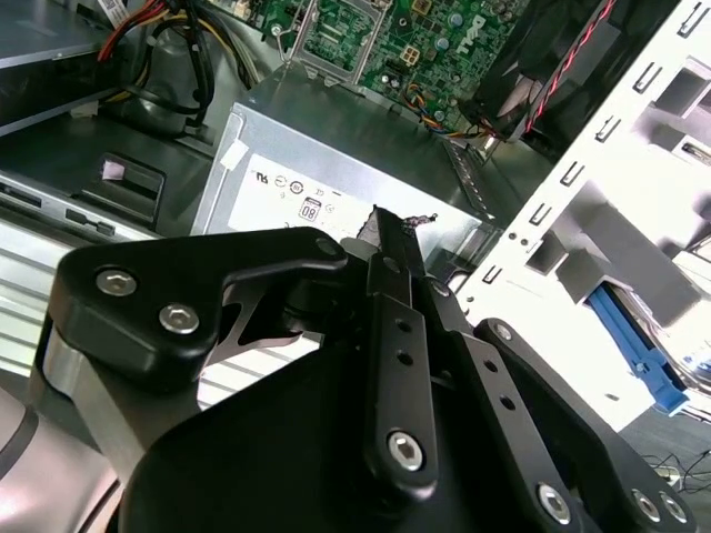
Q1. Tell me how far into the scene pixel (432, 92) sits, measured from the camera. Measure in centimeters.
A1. It's 31.8 cm away.

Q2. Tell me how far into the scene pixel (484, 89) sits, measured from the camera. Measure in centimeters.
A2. It's 25.9 cm away.

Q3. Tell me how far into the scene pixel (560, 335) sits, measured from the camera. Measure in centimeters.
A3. It's 46.1 cm away.

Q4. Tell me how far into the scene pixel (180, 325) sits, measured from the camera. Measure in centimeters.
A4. It's 7.0 cm away.

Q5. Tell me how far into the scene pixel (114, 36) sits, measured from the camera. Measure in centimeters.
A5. It's 26.6 cm away.

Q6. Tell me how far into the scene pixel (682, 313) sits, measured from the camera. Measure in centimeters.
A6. It's 26.2 cm away.

